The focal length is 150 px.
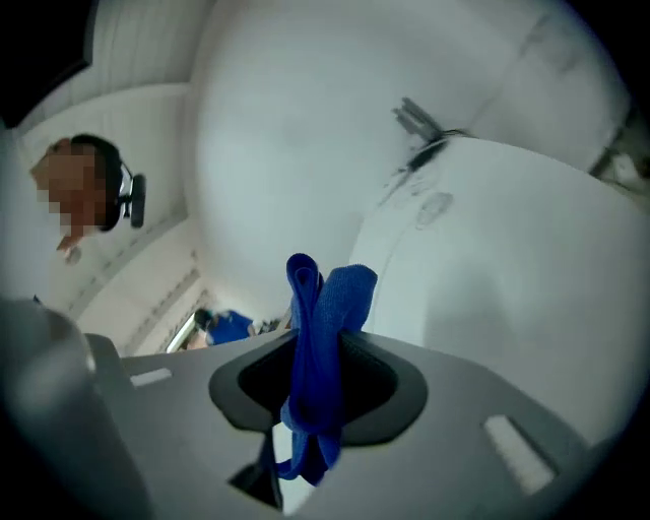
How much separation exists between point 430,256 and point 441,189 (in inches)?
8.07

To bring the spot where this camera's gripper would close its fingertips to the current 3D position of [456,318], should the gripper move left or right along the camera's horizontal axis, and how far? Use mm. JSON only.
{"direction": "right", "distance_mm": 154}

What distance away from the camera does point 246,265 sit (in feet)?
6.097

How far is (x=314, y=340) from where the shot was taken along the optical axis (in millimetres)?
94

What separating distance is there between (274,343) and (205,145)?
66.83 inches

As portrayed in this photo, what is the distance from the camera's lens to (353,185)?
34.36 inches

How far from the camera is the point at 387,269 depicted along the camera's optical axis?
0.340 metres

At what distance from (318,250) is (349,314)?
1.196m

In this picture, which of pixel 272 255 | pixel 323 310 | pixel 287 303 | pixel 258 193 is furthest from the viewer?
pixel 287 303

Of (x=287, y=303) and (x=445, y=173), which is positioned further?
(x=287, y=303)

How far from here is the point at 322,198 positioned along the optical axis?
99.6 cm

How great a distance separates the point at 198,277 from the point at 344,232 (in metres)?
3.548

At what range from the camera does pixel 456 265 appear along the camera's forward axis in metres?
0.172

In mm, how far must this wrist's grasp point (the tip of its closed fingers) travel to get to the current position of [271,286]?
1966

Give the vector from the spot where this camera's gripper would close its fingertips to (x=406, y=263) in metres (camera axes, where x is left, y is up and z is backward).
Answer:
(-0.173, 0.038, -0.179)

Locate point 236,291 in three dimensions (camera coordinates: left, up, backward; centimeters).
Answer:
(157.4, -64.5, -251.0)

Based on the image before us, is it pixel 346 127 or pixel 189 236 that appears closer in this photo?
pixel 346 127

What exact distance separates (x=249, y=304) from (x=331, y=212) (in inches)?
94.91

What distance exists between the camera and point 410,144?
1.523 ft

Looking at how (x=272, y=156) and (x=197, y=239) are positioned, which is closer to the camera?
(x=272, y=156)

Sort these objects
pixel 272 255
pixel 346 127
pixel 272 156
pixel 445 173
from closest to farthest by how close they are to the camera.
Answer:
pixel 445 173 < pixel 346 127 < pixel 272 156 < pixel 272 255

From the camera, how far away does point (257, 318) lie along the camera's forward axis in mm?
2942

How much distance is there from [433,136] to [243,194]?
1.355 m

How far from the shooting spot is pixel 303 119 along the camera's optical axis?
2.310 ft

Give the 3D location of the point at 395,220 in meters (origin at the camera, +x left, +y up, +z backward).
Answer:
(-0.230, 0.113, -0.459)

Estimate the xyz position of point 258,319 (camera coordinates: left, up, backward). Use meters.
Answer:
(1.359, -1.320, -2.932)

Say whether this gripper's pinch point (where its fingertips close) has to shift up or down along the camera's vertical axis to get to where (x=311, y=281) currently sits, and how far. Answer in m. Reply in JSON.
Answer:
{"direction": "up", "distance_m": 0.034}
